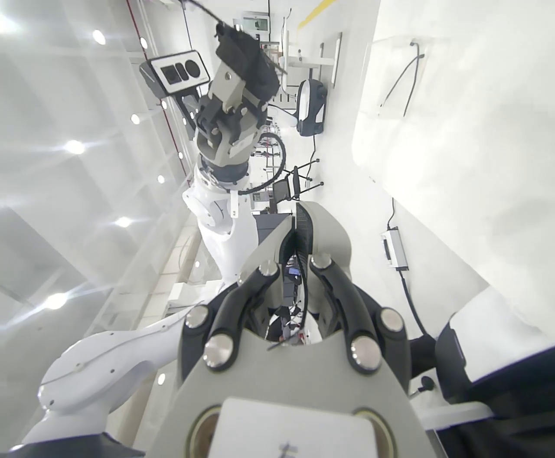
How far away from the viewer does the spot at (275, 251) sit? I need it in centimetres. No need to be exact. Digits only.
10

does the spot at (136, 45) sit further than 260 cm away from the lens
yep

What's the camera's distance to the spot at (224, 132)? I need it in centimetres. No need to be exact. Digits only.
19

I need the depth offset of the spot at (312, 47) relative to the spot at (210, 132), please. I need it in centimetres. No need to be exact. Digits only.
282

Distance between the spot at (136, 45) and the spot at (275, 251) please
I need it in centimetres. No need to be exact. Digits only.
794

Judging from the image, how far is the spot at (224, 132) from the spot at (379, 136)? I need it in centimetres. No need to be exact. Digits only.
28

what is distance of the spot at (131, 364) to the camera
I need it in centimetres. No need to be exact. Digits only.
37

What's the camera's distance to the spot at (379, 136)? I need it in centimetres. No need to be exact. Digits only.
34

